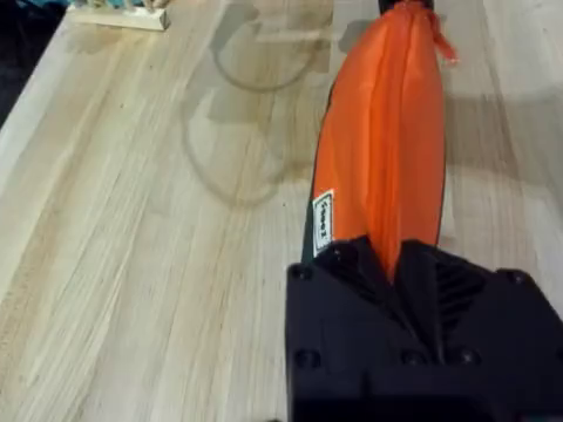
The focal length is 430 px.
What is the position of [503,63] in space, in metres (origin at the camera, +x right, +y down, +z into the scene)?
(0.182, -0.120, 0.352)

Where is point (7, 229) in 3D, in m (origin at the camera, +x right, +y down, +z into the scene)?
(-0.223, 0.015, 0.346)

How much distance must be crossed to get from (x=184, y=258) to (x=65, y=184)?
0.139 meters

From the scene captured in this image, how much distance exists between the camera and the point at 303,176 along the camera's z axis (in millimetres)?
325

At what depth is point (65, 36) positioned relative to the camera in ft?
1.575

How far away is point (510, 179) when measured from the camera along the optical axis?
0.296m

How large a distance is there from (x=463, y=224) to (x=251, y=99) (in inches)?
8.09

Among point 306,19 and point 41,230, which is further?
point 306,19

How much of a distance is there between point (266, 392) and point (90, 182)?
0.227 meters

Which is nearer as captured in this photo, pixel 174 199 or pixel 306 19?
pixel 174 199

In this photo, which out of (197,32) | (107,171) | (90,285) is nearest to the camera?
(90,285)

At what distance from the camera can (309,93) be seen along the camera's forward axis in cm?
37.0

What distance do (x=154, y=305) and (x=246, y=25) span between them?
0.295 metres

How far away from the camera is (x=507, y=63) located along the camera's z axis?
35.2cm

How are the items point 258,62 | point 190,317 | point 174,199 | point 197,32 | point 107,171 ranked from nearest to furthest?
point 190,317, point 174,199, point 107,171, point 258,62, point 197,32

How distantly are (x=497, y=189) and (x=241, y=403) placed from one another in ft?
0.718

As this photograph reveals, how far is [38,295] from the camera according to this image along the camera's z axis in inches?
12.16

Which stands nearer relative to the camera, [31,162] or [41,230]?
[41,230]

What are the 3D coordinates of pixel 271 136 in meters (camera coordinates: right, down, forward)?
(-0.008, -0.061, 0.351)

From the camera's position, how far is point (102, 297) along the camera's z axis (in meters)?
0.299

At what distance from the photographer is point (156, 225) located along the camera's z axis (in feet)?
1.063

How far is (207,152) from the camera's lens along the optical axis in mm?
354

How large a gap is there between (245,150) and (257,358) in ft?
0.541
